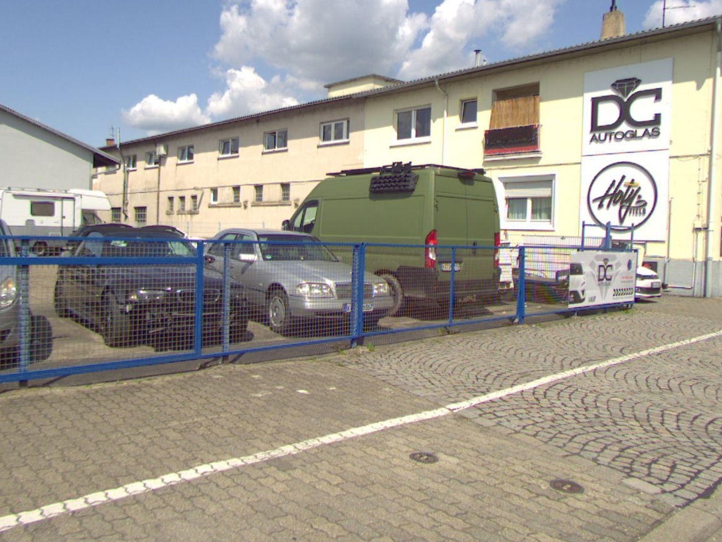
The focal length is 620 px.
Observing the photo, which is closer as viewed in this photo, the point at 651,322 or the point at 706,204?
the point at 651,322

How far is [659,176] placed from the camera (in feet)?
61.5

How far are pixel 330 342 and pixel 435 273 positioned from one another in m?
1.84

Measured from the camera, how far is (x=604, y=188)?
19.9 m

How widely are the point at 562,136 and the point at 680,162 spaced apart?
142 inches

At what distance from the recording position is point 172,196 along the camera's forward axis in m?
38.0

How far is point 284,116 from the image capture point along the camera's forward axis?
30314mm

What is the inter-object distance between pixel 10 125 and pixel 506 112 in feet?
80.4

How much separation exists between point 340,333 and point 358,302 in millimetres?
704

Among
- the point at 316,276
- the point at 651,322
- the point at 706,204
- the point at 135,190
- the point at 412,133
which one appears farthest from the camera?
the point at 135,190

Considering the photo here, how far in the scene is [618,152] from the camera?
19530mm

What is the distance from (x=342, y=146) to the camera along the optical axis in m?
27.6

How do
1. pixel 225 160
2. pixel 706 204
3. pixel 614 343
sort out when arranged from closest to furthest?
1. pixel 614 343
2. pixel 706 204
3. pixel 225 160

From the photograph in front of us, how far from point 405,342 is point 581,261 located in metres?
5.19

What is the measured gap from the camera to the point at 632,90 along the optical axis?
1912 cm

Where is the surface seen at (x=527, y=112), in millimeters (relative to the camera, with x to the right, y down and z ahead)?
(5492, -5085, 21276)

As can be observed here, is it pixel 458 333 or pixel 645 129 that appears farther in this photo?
pixel 645 129

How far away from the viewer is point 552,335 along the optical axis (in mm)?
9619

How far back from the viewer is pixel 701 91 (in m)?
18.1

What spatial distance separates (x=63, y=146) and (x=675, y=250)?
95.1 feet

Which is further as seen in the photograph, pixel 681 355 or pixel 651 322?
pixel 651 322

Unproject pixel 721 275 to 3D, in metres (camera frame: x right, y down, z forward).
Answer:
(9.58, 0.08, 17.85)

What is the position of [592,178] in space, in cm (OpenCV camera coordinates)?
(713, -278, 2011)
